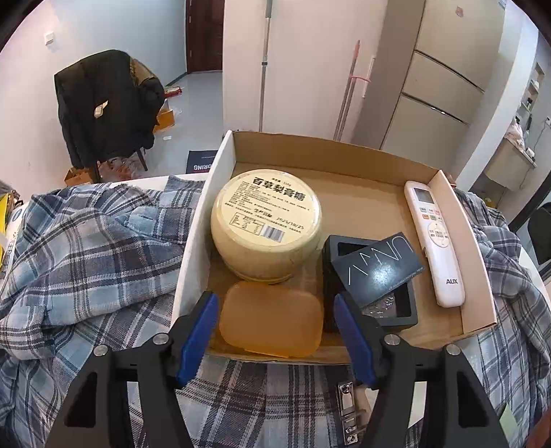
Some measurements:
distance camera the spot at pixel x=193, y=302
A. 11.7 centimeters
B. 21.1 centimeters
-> A
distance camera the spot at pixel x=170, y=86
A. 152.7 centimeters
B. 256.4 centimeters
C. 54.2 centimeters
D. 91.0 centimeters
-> B
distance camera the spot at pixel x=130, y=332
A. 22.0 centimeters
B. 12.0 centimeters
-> B
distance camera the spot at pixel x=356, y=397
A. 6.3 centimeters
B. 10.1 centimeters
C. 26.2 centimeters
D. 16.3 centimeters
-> B
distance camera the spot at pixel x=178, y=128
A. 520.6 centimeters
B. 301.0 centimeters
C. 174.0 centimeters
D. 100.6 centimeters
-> C
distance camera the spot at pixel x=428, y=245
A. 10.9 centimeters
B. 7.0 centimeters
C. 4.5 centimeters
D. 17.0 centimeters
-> D
